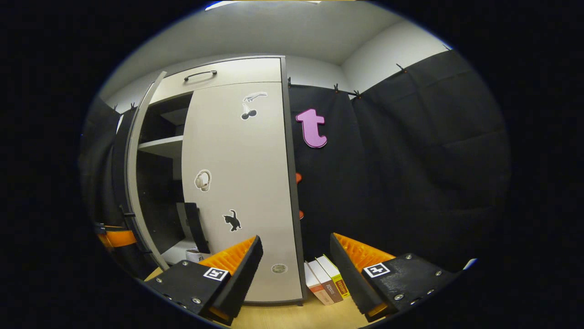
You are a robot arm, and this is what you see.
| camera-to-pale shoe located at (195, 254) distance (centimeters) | 29 |
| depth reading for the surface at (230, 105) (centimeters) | 31 |
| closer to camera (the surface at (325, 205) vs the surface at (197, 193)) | surface at (197, 193) |
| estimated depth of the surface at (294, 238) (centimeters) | 31 |
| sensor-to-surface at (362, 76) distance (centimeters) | 128 |
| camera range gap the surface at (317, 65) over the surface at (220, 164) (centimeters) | 127 |
